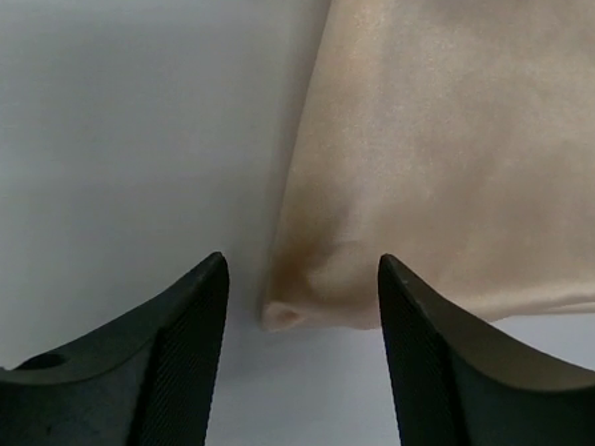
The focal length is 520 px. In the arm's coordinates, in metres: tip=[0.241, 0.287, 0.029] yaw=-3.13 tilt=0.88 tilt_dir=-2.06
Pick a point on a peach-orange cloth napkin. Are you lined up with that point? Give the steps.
Peach-orange cloth napkin: pixel (506, 124)
Spot straight below the gripper: (277, 256)
Offset right in the picture ≈ 0.097 m
Offset up in the picture ≈ 0.042 m
Picture right, in the arm's axes = (cos(yaw), sin(yaw)) = (cos(-3.13), sin(-3.13)) = (-1.000, -0.012)
Picture up, in the arm's axes = (-sin(yaw), cos(yaw)) = (0.012, -1.000)
Move = offset right · picture right + offset up · picture up = 0.097 · (-1.000, -0.012) + 0.042 · (0.012, -1.000) = (-0.096, -0.043) m
Target = tip + move = (0.241, 0.287) + (-0.096, -0.043) = (0.145, 0.244) m
Distance to move = √((-0.096)² + (-0.043)²) = 0.105 m
Lined up (within 0.02 m)? 0.105 ≥ 0.02, so no
